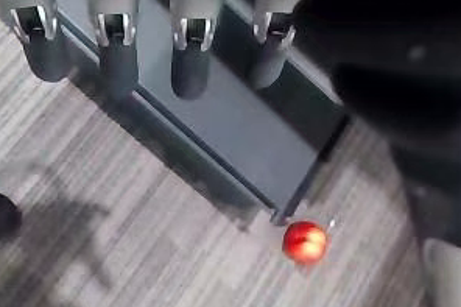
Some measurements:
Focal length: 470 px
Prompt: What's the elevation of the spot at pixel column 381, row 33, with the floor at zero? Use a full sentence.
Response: The spot at pixel column 381, row 33 is 0.567 m above the floor.

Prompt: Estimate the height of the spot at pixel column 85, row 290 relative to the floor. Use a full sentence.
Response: The spot at pixel column 85, row 290 is 0.000 m above the floor.

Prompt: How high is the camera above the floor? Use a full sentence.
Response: The lens's height over the floor is 0.613 m.

